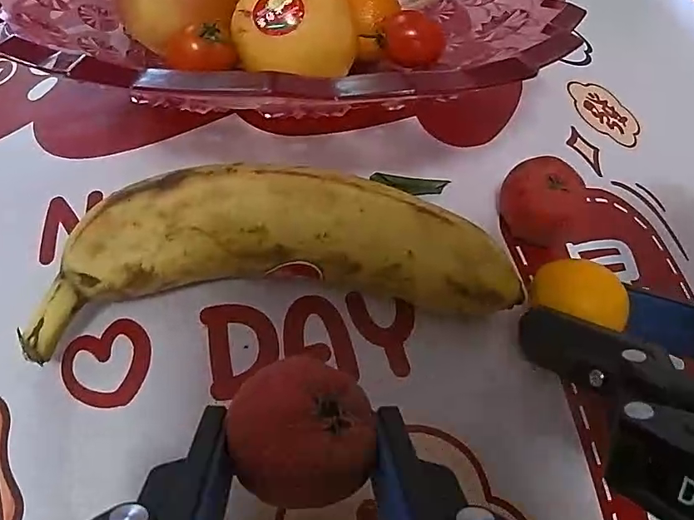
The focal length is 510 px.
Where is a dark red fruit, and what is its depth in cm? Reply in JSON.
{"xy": [301, 432], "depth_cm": 10.0}
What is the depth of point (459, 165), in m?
0.209
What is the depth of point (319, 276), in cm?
15.8
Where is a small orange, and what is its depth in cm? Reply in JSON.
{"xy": [580, 293], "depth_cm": 14.7}
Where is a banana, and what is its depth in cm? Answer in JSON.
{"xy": [289, 240], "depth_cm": 14.8}
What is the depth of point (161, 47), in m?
0.201
